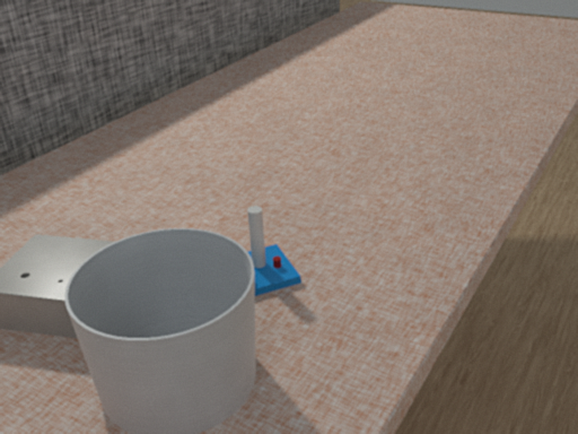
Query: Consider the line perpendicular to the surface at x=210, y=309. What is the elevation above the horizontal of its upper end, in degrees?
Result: approx. 3°
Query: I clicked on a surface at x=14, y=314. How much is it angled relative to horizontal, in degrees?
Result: approx. 90°
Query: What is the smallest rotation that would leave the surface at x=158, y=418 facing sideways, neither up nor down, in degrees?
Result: approx. 3°
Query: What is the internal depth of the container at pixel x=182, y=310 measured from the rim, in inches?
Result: approx. 3.9in
